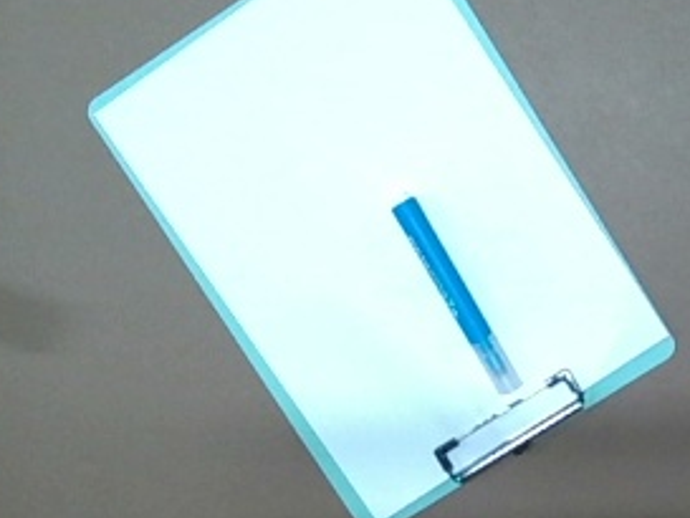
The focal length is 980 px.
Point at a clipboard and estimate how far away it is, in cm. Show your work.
Pixel: (261, 89)
Edge pixels: (241, 0), (525, 446)
Span in the image = √((525 − 241)² + (446 − 0)²) = 529 px
True span ≈ 30.8 cm
Distance = focal length × true span ÷ span in the image = 980 × 30.8 ÷ 529 = 57.1 cm
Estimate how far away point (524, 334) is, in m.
0.58
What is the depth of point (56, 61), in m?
0.57
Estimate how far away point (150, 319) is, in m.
0.59
